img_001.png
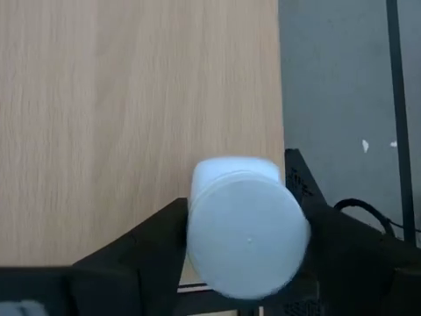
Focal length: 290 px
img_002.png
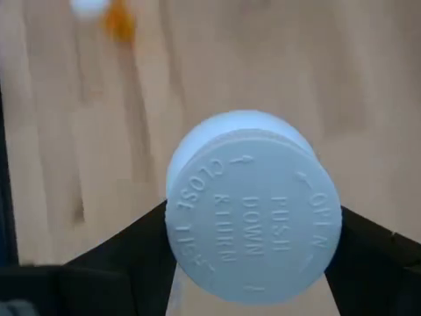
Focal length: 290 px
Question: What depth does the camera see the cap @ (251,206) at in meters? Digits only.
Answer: 0.082

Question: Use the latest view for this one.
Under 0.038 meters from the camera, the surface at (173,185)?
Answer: Nope.

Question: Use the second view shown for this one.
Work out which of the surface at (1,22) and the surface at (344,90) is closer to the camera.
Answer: surface at (344,90)

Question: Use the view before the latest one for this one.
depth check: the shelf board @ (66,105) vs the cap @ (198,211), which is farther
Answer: shelf board

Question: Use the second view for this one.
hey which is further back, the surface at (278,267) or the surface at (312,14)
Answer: surface at (312,14)

